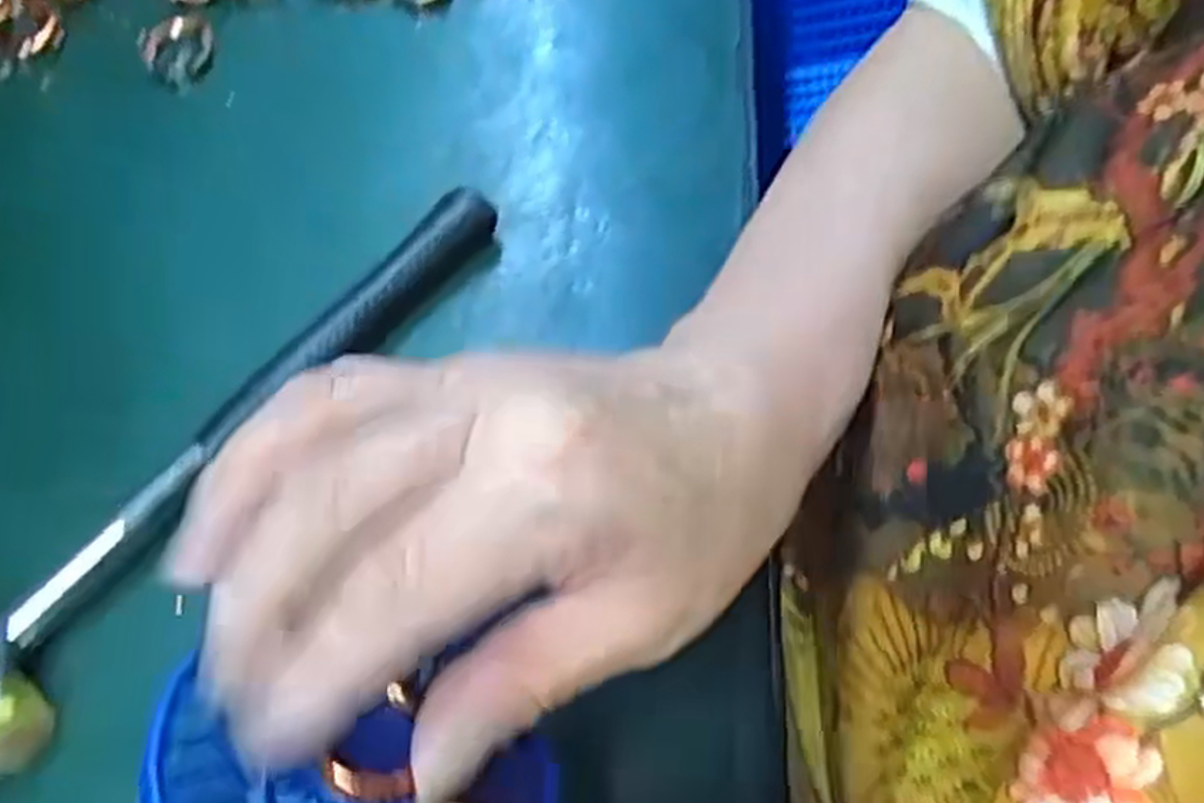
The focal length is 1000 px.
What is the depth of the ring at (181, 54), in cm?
40.7
